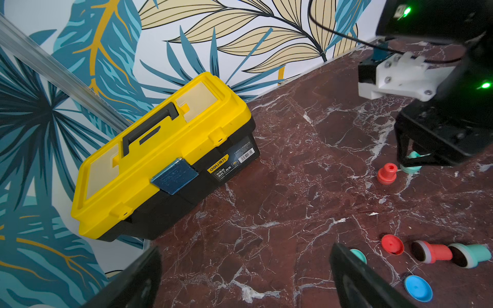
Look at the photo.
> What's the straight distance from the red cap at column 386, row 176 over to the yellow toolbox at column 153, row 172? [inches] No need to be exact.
Just about 16 in.
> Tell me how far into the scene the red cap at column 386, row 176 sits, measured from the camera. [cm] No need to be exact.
Depth: 30 cm.
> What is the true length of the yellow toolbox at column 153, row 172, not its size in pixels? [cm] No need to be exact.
35 cm.
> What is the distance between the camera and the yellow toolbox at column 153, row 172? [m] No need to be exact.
0.30 m, roughly.
